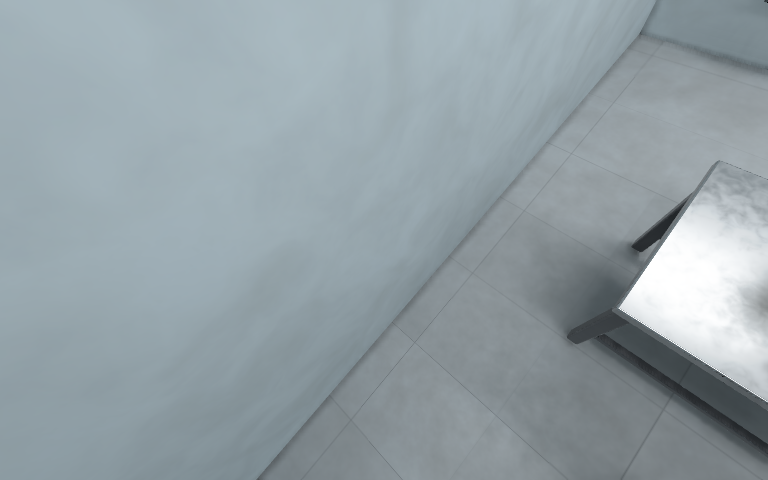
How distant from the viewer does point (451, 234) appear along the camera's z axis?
6.696 feet

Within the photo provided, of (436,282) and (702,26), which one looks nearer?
(436,282)

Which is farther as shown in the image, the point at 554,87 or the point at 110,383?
the point at 554,87

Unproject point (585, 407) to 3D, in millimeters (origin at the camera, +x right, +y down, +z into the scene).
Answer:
(1094, 910, 1778)

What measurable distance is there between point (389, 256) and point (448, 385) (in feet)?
3.212

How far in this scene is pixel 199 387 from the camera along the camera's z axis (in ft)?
3.216

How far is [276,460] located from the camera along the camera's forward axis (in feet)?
6.416

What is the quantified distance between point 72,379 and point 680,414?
2.466 metres

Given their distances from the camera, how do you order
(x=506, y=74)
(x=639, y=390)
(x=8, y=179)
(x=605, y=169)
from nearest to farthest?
(x=8, y=179) < (x=506, y=74) < (x=639, y=390) < (x=605, y=169)

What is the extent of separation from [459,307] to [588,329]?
2.387 ft

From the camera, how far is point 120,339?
677 millimetres

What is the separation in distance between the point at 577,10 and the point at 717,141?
65.60 inches

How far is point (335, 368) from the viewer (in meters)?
1.847

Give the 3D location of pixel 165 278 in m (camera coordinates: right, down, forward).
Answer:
(-0.450, 0.079, 0.674)

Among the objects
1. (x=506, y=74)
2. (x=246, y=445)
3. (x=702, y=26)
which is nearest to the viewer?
(x=506, y=74)

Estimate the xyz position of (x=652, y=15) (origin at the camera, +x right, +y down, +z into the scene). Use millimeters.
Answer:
(2171, -1815, 2647)

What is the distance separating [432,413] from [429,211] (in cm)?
120.0

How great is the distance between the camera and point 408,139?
1055 millimetres

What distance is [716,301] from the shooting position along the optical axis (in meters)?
1.196

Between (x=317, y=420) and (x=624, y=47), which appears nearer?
(x=317, y=420)

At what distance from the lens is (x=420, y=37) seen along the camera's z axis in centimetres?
82.7

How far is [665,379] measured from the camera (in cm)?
155.1

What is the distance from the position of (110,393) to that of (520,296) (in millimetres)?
2004
